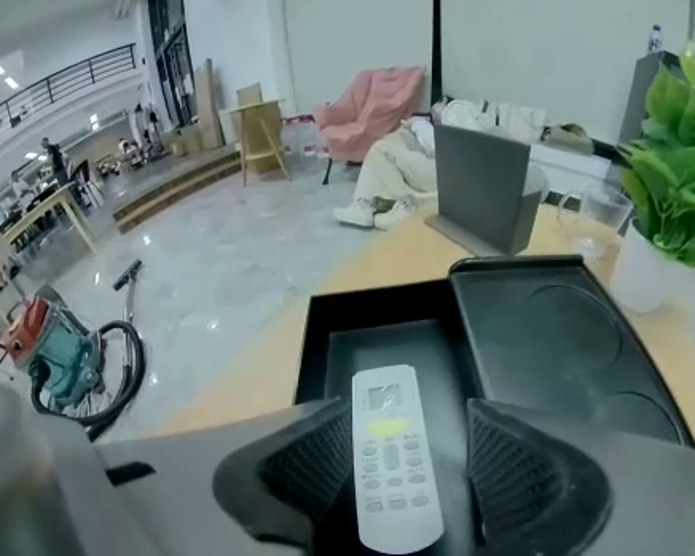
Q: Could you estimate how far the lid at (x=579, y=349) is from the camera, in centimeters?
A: approximately 11.2 centimeters
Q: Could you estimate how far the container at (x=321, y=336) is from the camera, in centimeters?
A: approximately 22.6 centimeters
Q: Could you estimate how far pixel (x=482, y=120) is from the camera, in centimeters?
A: approximately 106.4 centimeters
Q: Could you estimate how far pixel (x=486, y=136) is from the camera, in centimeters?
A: approximately 22.6 centimeters
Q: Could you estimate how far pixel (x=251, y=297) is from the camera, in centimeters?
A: approximately 106.6 centimeters
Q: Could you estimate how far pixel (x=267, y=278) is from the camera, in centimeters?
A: approximately 114.4 centimeters
